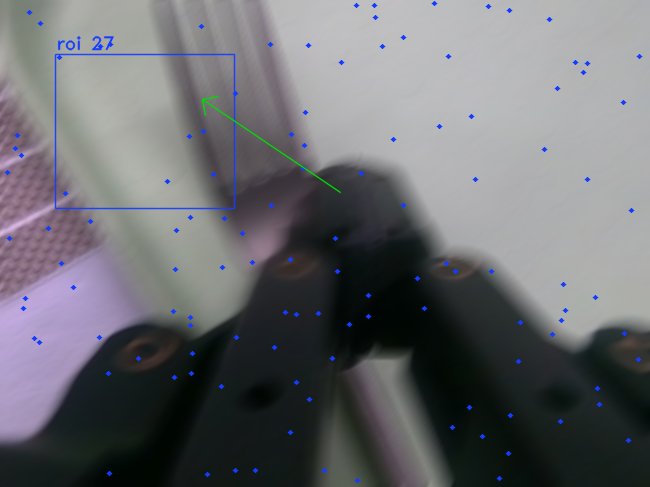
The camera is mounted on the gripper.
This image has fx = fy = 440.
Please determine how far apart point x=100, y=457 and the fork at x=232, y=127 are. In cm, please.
Roughly 7.3 cm.
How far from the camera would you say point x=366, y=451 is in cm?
Around 9.7 cm.
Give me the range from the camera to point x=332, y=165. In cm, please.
The depth is 10.5 cm.
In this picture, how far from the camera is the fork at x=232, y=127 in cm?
It's roughly 9.9 cm from the lens.
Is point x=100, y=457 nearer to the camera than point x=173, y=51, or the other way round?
Point x=100, y=457 is closer to the camera.
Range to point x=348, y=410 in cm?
Point x=348, y=410 sits about 9.7 cm away.
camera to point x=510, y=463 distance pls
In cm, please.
That's 5.2 cm.
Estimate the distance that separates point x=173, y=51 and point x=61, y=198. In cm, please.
Just about 4.1 cm.
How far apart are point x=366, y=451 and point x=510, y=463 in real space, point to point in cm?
About 5.1 cm, straight-line.
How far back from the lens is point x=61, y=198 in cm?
Maybe 9.5 cm.
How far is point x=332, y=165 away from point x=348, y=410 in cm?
It's about 5.6 cm.
